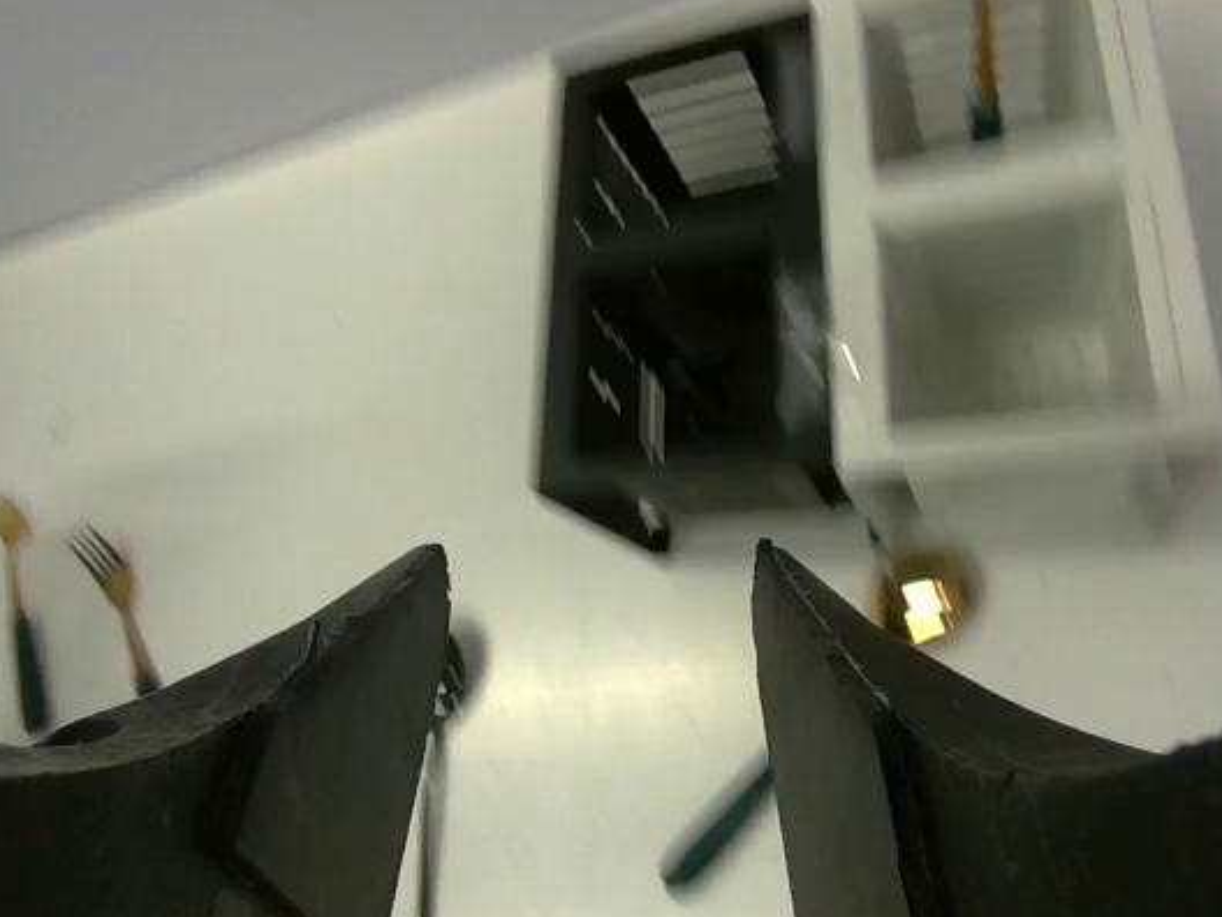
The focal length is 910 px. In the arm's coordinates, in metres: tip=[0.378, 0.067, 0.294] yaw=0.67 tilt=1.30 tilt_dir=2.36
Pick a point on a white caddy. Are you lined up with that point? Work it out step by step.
White caddy: pixel (1028, 251)
Going straight down, the gripper lands at: (885, 732)
Gap right in the picture ≈ 0.082 m
Gap up in the picture ≈ 0.143 m
Picture right, in the arm's axes = (cos(yaw), sin(yaw)) = (cos(0.67), sin(0.67)) = (0.784, 0.621)
Picture up, in the arm's axes = (-sin(yaw), cos(yaw)) = (-0.621, 0.784)
Move = gap right * picture right + gap up * picture up = 0.082 * (0.784, 0.621) + 0.143 * (-0.621, 0.784) = (-0.025, 0.163) m
Goal = tip + move = (0.378, 0.067) + (-0.025, 0.163) = (0.353, 0.230) m
Distance to move = sqrt((-0.025)^2 + 0.163^2) = 0.165 m
Lined up (within 0.02 m)? 0.165 >= 0.02, so no
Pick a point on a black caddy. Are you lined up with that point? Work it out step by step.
Black caddy: pixel (681, 320)
Going straight down, the gripper lands at: (885, 732)
Gap right in the picture ≈ -0.044 m
Gap up in the picture ≈ 0.146 m
Picture right, in the arm's axes = (cos(yaw), sin(yaw)) = (cos(0.67), sin(0.67)) = (0.784, 0.621)
Picture up, in the arm's axes = (-sin(yaw), cos(yaw)) = (-0.621, 0.784)
Move = gap right * picture right + gap up * picture up = -0.044 * (0.784, 0.621) + 0.146 * (-0.621, 0.784) = (-0.125, 0.087) m
Goal = tip + move = (0.378, 0.067) + (-0.125, 0.087) = (0.253, 0.154) m
Distance to move = sqrt((-0.125)^2 + 0.087^2) = 0.152 m
Lined up (within 0.02 m)? 0.152 >= 0.02, so no
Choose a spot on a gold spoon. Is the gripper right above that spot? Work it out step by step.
Gold spoon: pixel (982, 19)
Going straight down, the gripper lands at: (885, 732)
Gap right in the picture ≈ 0.082 m
Gap up in the picture ≈ 0.229 m
Picture right, in the arm's axes = (cos(yaw), sin(yaw)) = (cos(0.67), sin(0.67)) = (0.784, 0.621)
Picture up, in the arm's axes = (-sin(yaw), cos(yaw)) = (-0.621, 0.784)
Move = gap right * picture right + gap up * picture up = 0.082 * (0.784, 0.621) + 0.229 * (-0.621, 0.784) = (-0.078, 0.230) m
Goal = tip + move = (0.378, 0.067) + (-0.078, 0.230) = (0.300, 0.297) m
Distance to move = sqrt((-0.078)^2 + 0.230^2) = 0.243 m
Lined up (within 0.02 m)? 0.243 >= 0.02, so no
